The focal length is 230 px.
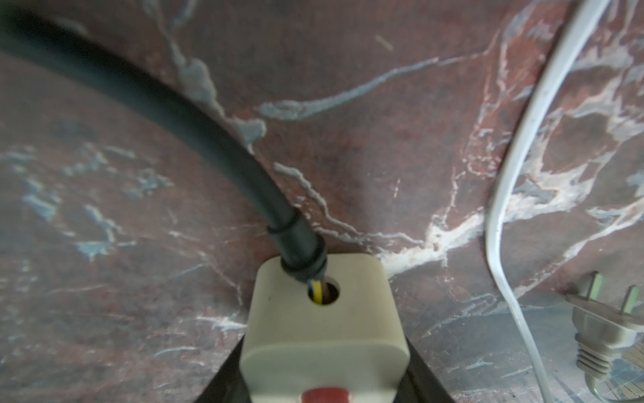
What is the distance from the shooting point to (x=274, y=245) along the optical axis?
0.257 ft

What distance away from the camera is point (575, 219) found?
0.334 ft

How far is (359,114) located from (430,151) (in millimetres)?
27

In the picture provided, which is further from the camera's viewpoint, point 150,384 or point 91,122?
point 150,384

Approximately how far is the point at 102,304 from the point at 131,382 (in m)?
0.051

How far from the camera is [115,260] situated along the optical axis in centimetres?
7.0

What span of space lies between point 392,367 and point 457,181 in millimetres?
60

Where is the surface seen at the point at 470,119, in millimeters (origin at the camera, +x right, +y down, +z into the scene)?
(45, -23, 68)

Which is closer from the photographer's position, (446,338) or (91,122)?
(91,122)

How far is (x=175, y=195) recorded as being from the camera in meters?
0.063

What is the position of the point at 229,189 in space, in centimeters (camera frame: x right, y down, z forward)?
(-2.7, -0.3, 6.5)

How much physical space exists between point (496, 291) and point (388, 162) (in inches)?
4.12

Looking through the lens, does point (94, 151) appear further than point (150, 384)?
No

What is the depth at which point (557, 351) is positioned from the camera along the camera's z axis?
0.185 meters

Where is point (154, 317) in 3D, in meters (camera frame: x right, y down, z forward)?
(-0.063, 0.041, 0.085)

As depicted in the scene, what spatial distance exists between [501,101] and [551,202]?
57 mm

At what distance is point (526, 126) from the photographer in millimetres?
70

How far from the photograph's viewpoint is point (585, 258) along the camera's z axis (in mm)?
121

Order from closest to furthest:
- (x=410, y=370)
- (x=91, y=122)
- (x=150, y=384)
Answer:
(x=91, y=122)
(x=410, y=370)
(x=150, y=384)

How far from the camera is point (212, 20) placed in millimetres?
46

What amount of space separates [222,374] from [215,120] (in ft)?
0.250

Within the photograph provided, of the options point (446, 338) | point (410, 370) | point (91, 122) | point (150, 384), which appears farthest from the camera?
point (446, 338)

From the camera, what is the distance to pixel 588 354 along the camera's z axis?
135mm
